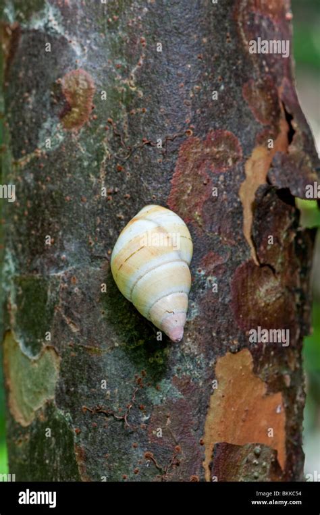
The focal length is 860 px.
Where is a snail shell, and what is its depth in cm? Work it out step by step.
Location: (155, 267)
Endpoints: (146, 206), (170, 339)
Apparent size = √((170 - 146)² + (339 - 206)²) = 135 px
Actual size ≈ 4.8 cm
Depth = focal length · actual size / apparent size = 860 · 4.8 / 135 = 30.6 cm
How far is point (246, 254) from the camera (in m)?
0.335
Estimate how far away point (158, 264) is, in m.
0.307
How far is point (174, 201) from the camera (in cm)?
32.3
